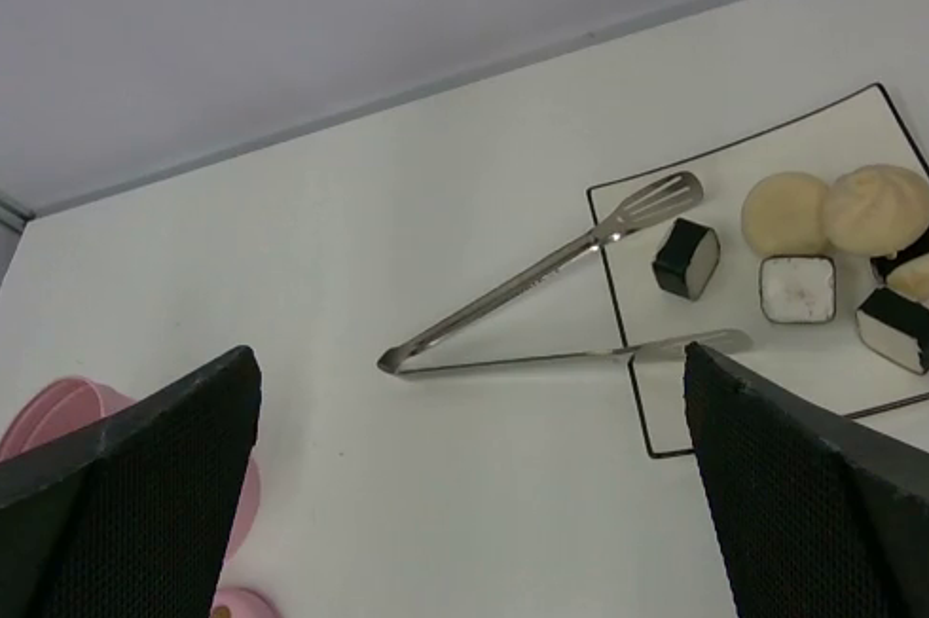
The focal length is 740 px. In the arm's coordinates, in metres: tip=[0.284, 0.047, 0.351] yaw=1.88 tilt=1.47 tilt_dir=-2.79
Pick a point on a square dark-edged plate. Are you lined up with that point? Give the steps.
Square dark-edged plate: pixel (823, 363)
Where the gripper would land if lowered vertically: (730, 611)
Gap right in the picture ≈ 0.082 m
Gap up in the picture ≈ 0.131 m
Picture right, in the arm's axes = (cos(yaw), sin(yaw)) = (cos(1.88), sin(1.88)) = (-0.304, 0.953)
Picture up, in the arm's axes = (-sin(yaw), cos(yaw)) = (-0.953, -0.304)
Move = gap right × picture right + gap up × picture up = 0.082 × (-0.304, 0.953) + 0.131 × (-0.953, -0.304) = (-0.150, 0.038) m
Target = tip + move = (0.284, 0.047) + (-0.150, 0.038) = (0.134, 0.085) m
Distance to move = √((-0.150)² + 0.038²) = 0.155 m
Lined up (within 0.02 m)? 0.155 ≥ 0.02, so no
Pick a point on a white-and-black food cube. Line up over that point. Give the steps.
White-and-black food cube: pixel (899, 328)
Where the gripper would land if lowered vertically: (730, 611)
Gap right in the picture ≈ 0.121 m
Gap up in the picture ≈ 0.124 m
Picture right, in the arm's axes = (cos(yaw), sin(yaw)) = (cos(1.88), sin(1.88)) = (-0.304, 0.953)
Picture up, in the arm's axes = (-sin(yaw), cos(yaw)) = (-0.953, -0.304)
Move = gap right × picture right + gap up × picture up = 0.121 × (-0.304, 0.953) + 0.124 × (-0.953, -0.304) = (-0.155, 0.078) m
Target = tip + move = (0.284, 0.047) + (-0.155, 0.078) = (0.129, 0.125) m
Distance to move = √((-0.155)² + 0.078²) = 0.174 m
Lined up already (within 0.02 m)? 0.174 ≥ 0.02, so no
